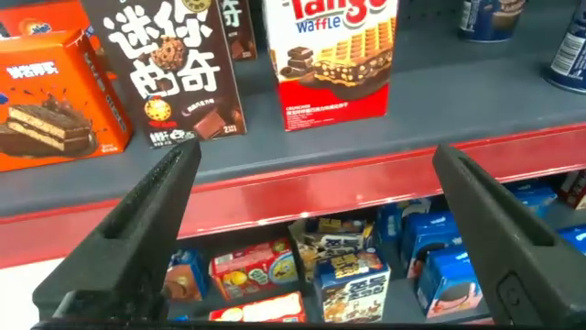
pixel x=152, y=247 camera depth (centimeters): 8
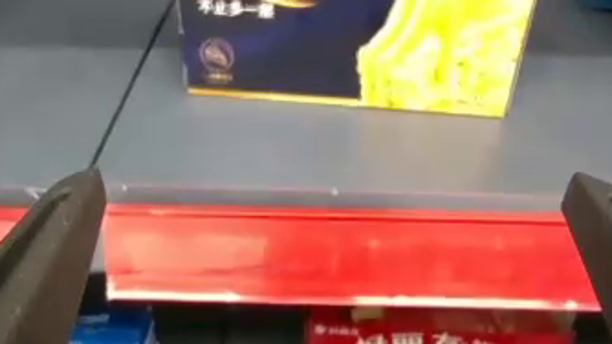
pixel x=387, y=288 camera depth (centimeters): 26
